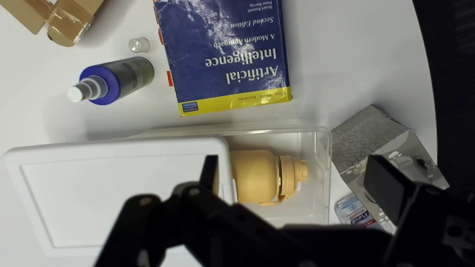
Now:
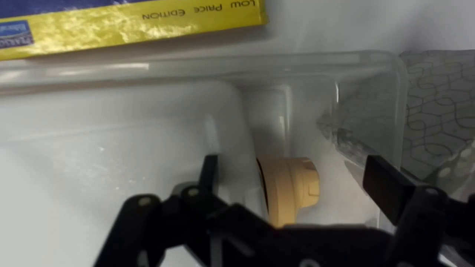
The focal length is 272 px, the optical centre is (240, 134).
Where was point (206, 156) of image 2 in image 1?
moved
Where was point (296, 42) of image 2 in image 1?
[310, 97]
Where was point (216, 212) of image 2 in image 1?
on the gripper
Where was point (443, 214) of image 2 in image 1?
on the gripper
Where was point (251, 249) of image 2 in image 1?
on the gripper
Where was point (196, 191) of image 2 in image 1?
on the gripper
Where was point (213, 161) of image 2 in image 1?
on the gripper
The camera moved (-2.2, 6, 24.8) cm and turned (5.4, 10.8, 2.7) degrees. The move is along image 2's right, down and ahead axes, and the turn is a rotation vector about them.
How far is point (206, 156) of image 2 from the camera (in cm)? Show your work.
Same point in image 1: it moved, so can't triangulate
Depth ≈ 15.1 cm
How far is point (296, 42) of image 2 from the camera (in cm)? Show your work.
Same point in image 1: (310, 97)
Lens distortion: small
Without the rotation = (310, 97) rotated by (-5.4, -10.8, -2.7) degrees = (256, 122)
Parallax in y = 122 − 42 = 80 px
Pixels from centre = 122 − 134 = -12 px
Depth = (focal length × move down − pixels from centre × move ahead) ÷ parallax = (272 × 6 − (-12) × 24.8) ÷ 80 = (1632 − (-297.6)) ÷ 80 = 1929.6 ÷ 80 = 24.1 cm
